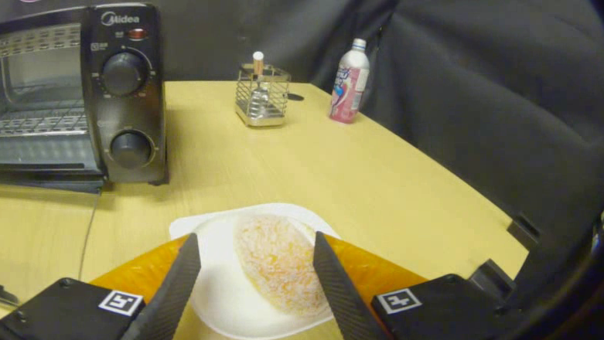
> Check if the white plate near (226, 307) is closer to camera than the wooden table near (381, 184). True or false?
True.
